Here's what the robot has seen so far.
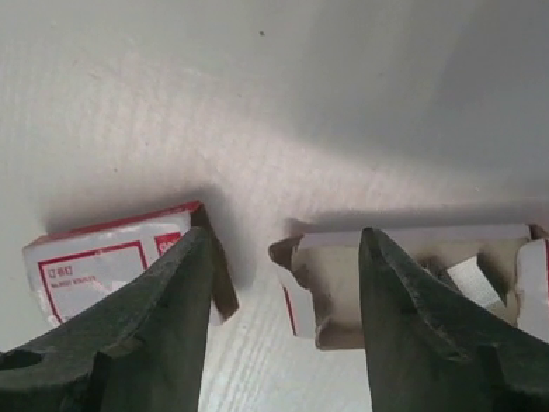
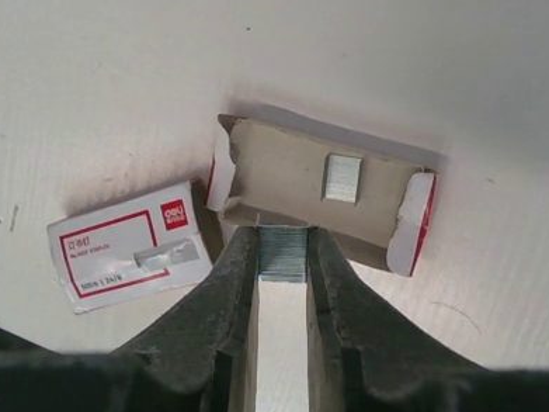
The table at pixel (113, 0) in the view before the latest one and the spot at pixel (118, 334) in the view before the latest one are twelve centimetres apart.
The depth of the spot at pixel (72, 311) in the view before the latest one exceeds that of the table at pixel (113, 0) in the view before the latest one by three centimetres.
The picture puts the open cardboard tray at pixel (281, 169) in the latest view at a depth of twenty-two centimetres.
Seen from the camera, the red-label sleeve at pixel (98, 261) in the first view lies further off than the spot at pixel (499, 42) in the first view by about five centimetres.
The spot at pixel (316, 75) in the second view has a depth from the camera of twenty-one centimetres.
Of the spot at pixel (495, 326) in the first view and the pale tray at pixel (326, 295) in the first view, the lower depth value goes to the spot at pixel (495, 326) in the first view.
